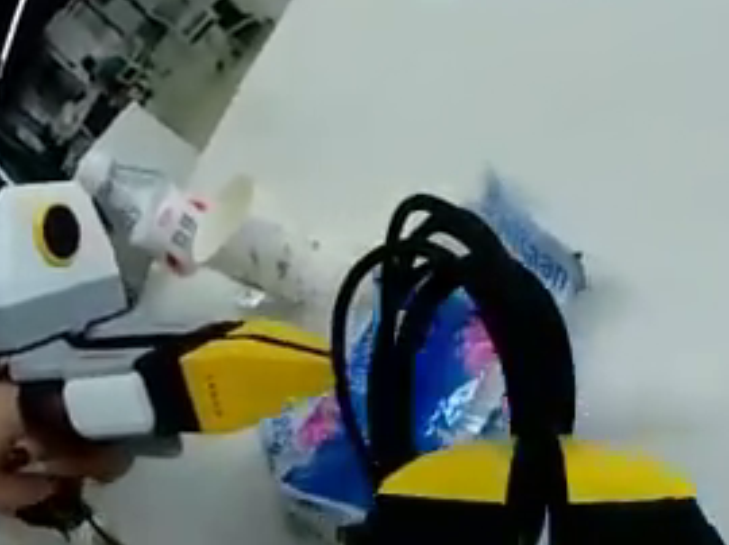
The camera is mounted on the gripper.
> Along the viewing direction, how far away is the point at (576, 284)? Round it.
around 23 cm
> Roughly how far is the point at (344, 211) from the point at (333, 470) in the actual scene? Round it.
around 21 cm
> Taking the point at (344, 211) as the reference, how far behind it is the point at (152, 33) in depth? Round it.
around 452 cm
